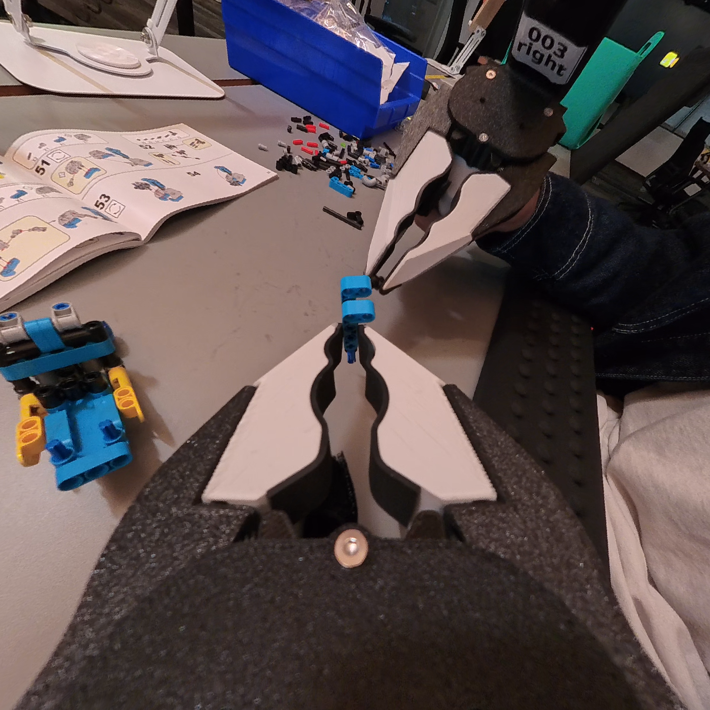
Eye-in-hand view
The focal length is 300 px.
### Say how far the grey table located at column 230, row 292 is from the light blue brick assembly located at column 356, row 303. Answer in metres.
That's roughly 0.130 m.

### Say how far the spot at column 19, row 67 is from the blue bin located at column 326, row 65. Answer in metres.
That's roughly 0.353 m.

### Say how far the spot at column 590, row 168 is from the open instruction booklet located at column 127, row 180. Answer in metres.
That's roughly 1.049 m.

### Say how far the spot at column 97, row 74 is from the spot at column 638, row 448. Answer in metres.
That's roughly 0.677 m.

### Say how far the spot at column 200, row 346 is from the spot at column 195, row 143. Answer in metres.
That's roughly 0.273 m.

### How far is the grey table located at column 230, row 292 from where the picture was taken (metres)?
Roughly 0.224 m from the viewpoint.

